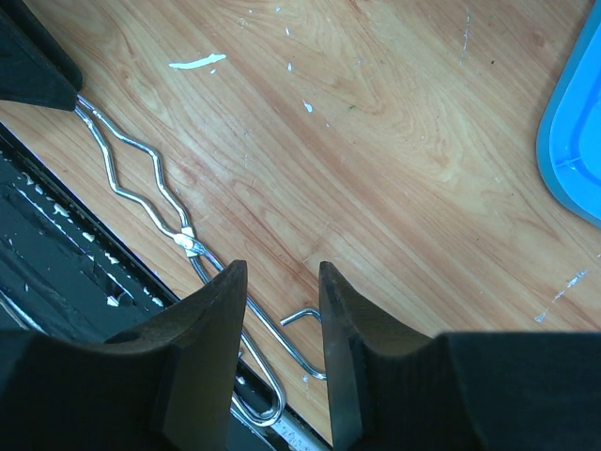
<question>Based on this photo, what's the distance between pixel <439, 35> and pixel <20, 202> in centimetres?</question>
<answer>27.3 cm</answer>
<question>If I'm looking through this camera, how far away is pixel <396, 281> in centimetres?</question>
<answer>22.0 cm</answer>
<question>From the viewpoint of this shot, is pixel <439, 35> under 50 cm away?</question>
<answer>Yes</answer>
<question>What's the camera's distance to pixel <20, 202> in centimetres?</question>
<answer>22.3 cm</answer>
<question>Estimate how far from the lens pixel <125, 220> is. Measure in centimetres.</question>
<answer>22.1 cm</answer>
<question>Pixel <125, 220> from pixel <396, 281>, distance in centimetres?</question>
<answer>16.9 cm</answer>
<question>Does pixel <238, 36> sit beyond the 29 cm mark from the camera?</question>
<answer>No</answer>
